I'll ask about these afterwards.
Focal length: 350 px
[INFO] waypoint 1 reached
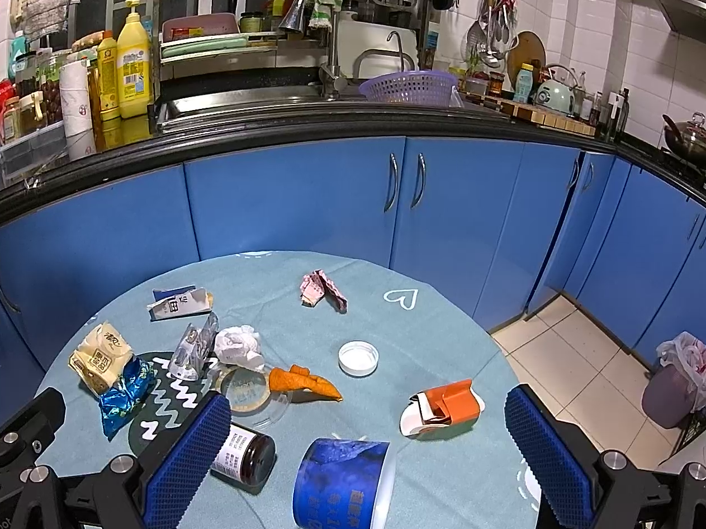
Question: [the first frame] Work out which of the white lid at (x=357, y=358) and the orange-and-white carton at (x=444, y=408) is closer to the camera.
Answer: Should be the orange-and-white carton.

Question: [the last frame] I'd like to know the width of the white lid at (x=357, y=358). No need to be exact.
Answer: I'd say 41 mm.

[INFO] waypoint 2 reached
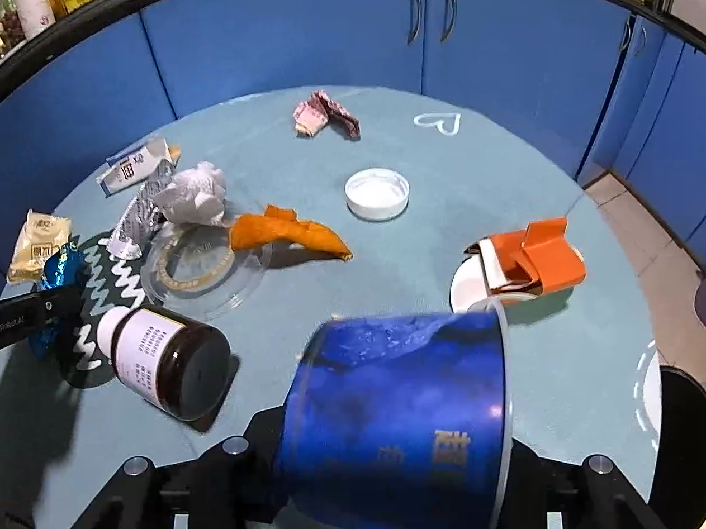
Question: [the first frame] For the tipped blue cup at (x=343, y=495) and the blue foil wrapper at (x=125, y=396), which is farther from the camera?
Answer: Farther: the blue foil wrapper

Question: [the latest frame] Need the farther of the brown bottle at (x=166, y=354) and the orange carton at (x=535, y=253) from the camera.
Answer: The orange carton is more distant.

